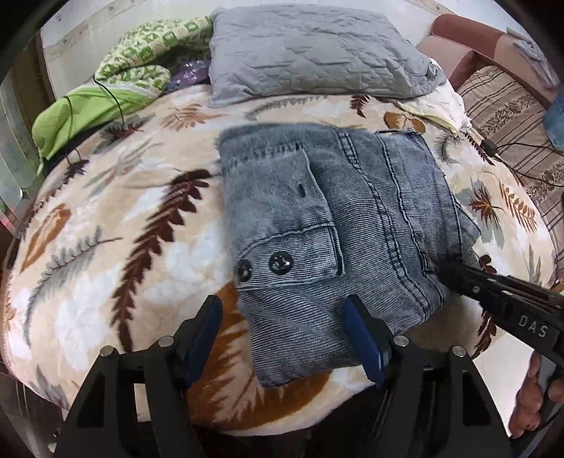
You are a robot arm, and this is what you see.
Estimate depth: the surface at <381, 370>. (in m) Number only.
0.062

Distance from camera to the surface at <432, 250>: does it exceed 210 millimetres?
nope

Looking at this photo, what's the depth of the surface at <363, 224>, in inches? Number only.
5.2

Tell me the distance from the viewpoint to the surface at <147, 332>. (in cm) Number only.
13.8

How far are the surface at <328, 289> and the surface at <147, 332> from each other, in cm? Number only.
14.2

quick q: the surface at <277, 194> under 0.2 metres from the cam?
yep

